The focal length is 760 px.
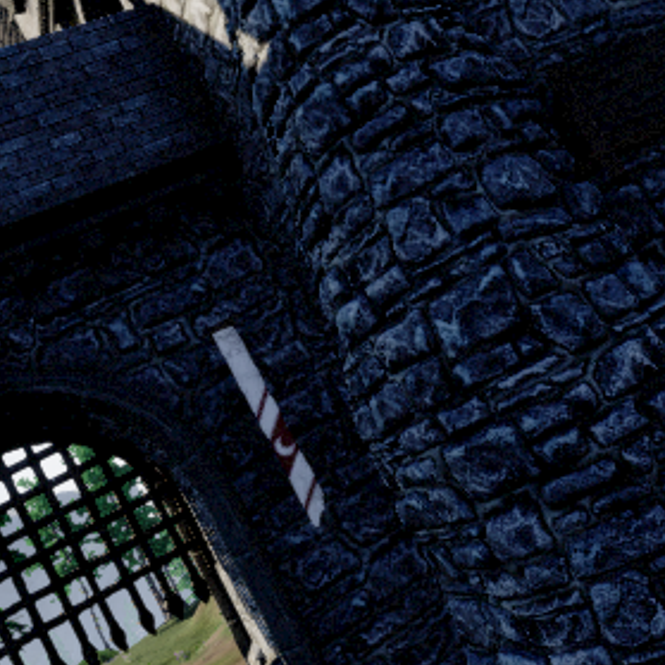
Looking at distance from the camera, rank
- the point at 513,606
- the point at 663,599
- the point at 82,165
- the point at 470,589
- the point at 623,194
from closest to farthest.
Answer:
the point at 663,599 < the point at 513,606 < the point at 470,589 < the point at 623,194 < the point at 82,165

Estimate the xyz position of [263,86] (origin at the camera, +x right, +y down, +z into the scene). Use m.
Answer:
(-0.88, -3.03, 9.28)

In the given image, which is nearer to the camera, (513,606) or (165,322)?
(513,606)

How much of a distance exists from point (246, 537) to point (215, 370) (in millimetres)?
2341

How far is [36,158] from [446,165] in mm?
5786

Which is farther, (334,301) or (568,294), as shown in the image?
(334,301)

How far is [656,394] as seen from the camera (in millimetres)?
7603

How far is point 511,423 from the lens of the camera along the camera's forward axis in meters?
7.63

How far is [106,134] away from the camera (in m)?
10.7

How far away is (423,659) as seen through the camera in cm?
1072

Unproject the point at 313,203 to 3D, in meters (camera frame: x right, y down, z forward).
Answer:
(-0.26, -1.54, 9.06)

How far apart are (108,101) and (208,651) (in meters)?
22.5

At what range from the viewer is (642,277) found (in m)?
8.25

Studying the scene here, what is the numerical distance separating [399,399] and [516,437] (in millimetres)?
1337

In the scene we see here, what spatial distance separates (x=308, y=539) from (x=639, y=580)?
4597 mm

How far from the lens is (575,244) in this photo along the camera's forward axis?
817 cm

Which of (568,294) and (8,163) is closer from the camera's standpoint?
(568,294)

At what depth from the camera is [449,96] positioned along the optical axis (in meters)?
8.37

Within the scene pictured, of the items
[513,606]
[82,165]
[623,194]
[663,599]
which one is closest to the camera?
[663,599]

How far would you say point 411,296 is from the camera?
802 centimetres

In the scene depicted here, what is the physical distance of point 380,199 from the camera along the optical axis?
8184 mm

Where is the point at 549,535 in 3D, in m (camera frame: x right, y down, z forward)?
(2.06, 1.95, 7.62)

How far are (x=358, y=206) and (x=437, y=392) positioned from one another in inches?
85.9
